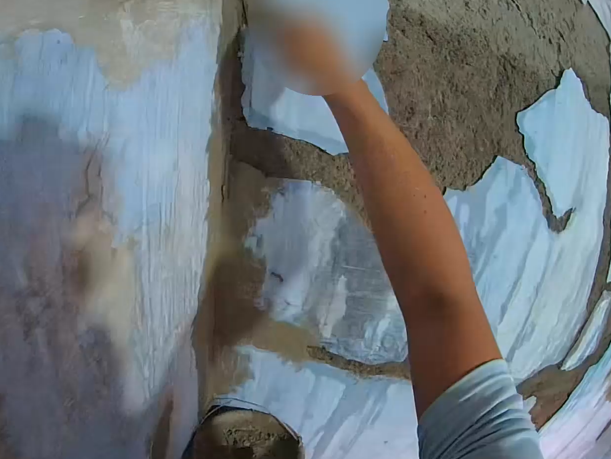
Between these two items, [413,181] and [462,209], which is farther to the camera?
[462,209]

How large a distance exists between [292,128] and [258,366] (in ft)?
1.59

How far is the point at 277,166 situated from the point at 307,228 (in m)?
0.11

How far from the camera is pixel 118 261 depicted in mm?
228

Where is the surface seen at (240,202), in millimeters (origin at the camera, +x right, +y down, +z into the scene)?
(-107, -45, 495)

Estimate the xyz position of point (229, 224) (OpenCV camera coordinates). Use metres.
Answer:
(-0.129, -0.009, 0.507)

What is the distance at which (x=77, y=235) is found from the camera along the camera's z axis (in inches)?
6.53

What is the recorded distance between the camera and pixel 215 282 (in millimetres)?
546

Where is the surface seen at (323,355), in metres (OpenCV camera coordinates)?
(0.045, 0.258, 0.591)

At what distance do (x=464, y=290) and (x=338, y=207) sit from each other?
11.13 inches

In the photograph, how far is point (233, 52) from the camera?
40.6 cm

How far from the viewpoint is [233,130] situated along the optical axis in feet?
1.49

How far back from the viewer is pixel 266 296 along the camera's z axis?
551 millimetres

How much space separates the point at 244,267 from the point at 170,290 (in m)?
0.19

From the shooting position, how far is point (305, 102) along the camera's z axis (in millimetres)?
436

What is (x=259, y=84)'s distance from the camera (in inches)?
16.84

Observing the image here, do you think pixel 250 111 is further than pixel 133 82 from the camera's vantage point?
Yes

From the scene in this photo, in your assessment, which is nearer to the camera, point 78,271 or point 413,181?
point 78,271

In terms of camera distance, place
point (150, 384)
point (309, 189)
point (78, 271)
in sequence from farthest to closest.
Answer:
point (309, 189), point (150, 384), point (78, 271)

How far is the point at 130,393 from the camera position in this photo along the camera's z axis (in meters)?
0.27

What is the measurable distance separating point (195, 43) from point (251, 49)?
0.14 metres

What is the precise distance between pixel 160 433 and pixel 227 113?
522 mm

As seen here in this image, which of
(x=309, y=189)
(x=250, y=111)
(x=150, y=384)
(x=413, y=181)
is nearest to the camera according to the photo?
(x=413, y=181)
